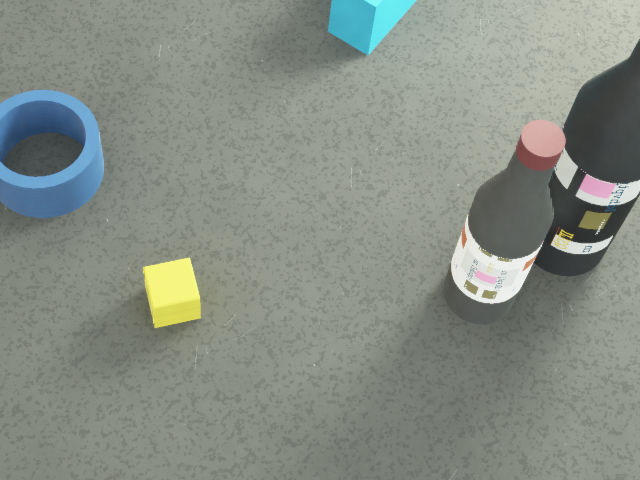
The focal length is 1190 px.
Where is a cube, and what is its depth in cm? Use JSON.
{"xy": [172, 292], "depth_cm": 93.7}
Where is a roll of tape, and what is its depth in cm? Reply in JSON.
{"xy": [64, 184], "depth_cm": 96.9}
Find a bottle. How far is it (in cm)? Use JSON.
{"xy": [505, 229], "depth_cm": 85.8}
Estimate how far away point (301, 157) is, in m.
1.05
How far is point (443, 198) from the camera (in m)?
1.04
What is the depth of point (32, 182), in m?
0.96
